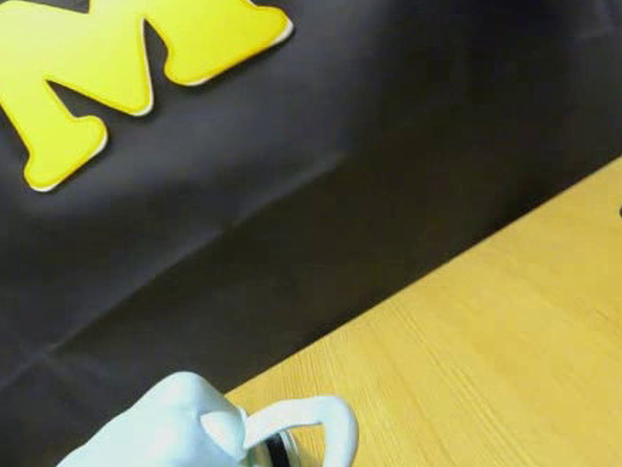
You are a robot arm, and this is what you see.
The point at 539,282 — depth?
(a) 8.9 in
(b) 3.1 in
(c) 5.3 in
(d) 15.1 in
d
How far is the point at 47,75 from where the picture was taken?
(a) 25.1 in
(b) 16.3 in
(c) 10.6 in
b
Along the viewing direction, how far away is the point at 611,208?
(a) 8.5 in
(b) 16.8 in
b
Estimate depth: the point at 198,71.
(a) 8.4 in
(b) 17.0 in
b
